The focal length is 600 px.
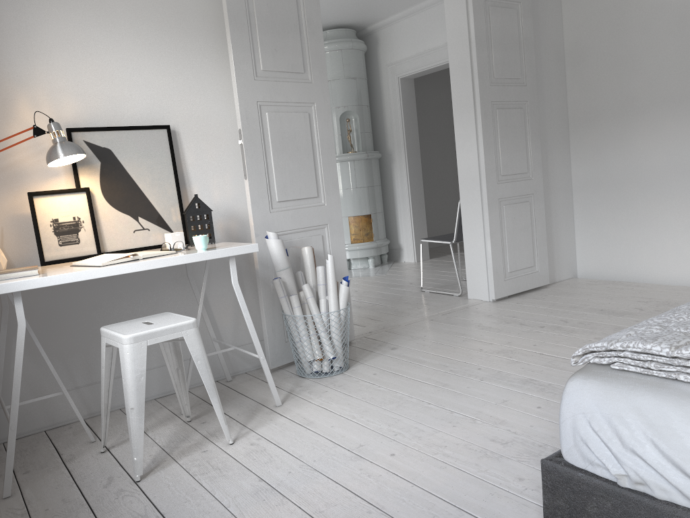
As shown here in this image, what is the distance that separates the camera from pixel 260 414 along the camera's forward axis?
2.73m

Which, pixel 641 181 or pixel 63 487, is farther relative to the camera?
pixel 641 181

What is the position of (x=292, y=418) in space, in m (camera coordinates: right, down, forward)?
(-0.23, 0.71, 2.64)

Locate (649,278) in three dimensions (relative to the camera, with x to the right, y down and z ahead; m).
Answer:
(2.38, 0.17, 4.68)

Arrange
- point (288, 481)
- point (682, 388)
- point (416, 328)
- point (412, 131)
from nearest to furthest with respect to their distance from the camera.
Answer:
point (682, 388), point (288, 481), point (416, 328), point (412, 131)

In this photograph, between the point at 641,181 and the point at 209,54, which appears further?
the point at 641,181

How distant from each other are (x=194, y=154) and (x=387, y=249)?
13.7 ft

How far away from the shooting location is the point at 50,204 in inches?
107

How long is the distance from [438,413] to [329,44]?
5152 mm

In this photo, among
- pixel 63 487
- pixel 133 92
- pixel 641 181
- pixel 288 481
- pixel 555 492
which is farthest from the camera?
pixel 641 181

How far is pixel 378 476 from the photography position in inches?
80.4

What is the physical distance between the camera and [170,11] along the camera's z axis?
3.09m

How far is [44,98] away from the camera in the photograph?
277cm

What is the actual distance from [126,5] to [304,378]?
2.09 meters

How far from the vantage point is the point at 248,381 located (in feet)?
10.6

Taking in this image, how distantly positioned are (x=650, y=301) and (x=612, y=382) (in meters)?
3.17

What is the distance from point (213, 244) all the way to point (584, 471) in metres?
2.02

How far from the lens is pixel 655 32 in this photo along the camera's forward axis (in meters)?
4.36

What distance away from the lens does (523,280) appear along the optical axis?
4.68 metres

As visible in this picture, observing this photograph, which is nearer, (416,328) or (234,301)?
(234,301)

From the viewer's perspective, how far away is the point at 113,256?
2482 mm

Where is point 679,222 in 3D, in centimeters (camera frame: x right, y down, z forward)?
(248, -25, 443)

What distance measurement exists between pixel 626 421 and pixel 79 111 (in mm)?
2675
